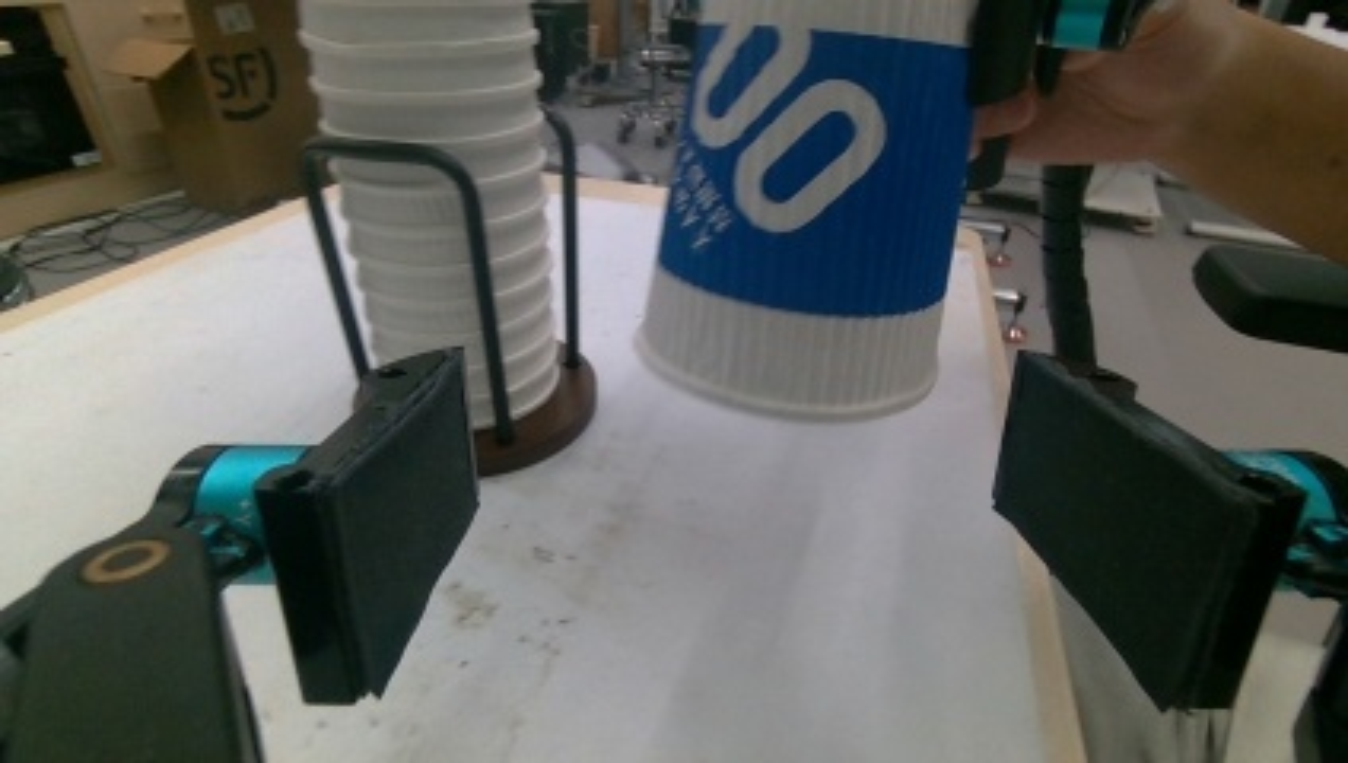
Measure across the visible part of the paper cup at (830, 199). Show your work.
Physical size ≈ 5.7 cm
Edges: (675, 177), (955, 218)
Apparent size = √((955 - 675)² + (218 - 177)²) = 283 px
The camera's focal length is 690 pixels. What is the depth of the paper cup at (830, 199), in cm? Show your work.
Distance from the camera = focal length × physical size / apparent size = 690 × 5.7 / 283 = 13.9 cm
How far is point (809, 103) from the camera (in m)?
0.124
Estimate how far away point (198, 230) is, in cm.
218.2
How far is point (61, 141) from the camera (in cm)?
216.9
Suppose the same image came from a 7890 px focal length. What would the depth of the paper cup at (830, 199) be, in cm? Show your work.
Distance from the camera = focal length × physical size / apparent size = 7890 × 5.7 / 283 = 158.9 cm
